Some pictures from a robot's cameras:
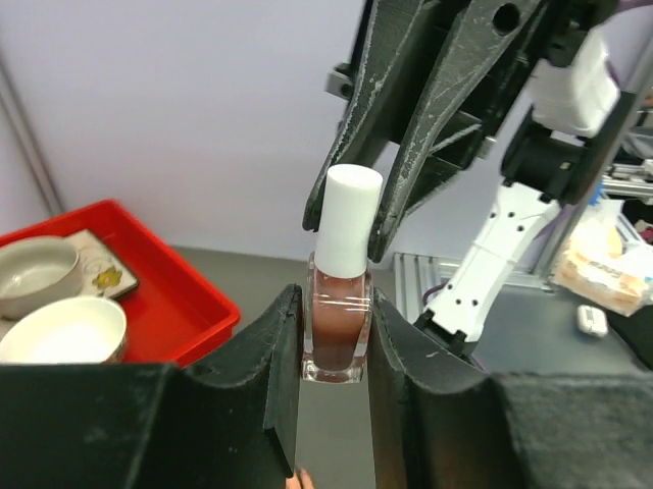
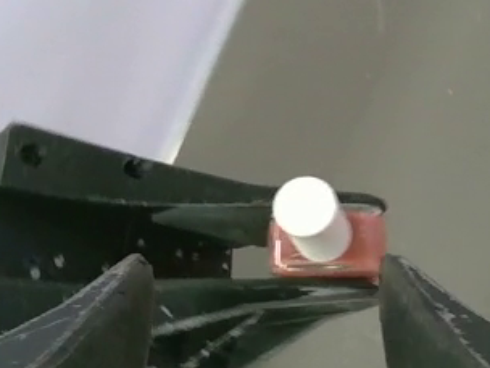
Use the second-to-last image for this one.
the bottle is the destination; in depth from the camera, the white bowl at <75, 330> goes closer
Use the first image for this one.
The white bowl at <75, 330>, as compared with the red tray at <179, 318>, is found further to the left in the image.
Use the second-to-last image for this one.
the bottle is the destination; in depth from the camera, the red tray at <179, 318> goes closer
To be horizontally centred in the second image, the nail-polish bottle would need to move left.
